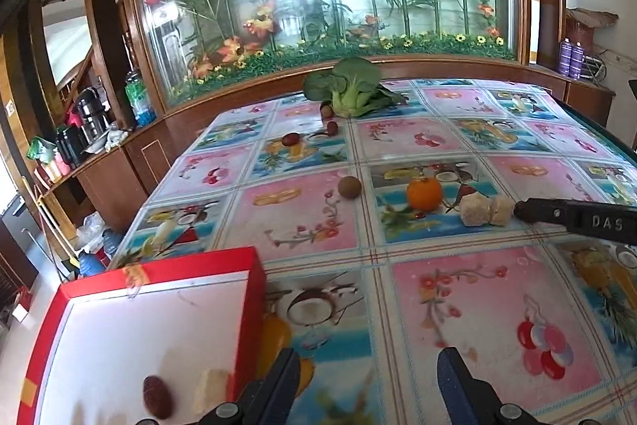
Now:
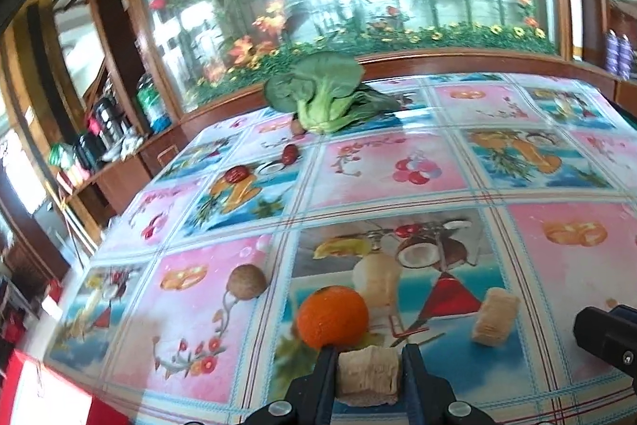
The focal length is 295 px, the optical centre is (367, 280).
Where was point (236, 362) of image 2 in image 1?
[354, 227]
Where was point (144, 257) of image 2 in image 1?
[219, 193]
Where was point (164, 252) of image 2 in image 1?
[244, 187]
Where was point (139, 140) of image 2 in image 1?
[124, 133]
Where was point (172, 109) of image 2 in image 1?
[158, 104]
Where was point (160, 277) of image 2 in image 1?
[250, 200]
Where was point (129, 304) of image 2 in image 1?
[219, 220]
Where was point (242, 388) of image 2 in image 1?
[365, 238]
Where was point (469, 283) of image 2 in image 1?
[477, 187]
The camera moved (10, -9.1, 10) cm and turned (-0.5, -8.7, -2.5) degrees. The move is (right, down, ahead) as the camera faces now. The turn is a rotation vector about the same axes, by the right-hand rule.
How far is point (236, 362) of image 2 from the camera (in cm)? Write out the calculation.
Same point in image 1: (354, 227)
Lens distortion: too large to triangulate
Depth by eye ~ 14.4 cm
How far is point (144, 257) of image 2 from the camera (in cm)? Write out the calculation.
Same point in image 1: (219, 193)
Lens distortion: too large to triangulate
Depth by eye ~ 23.3 cm
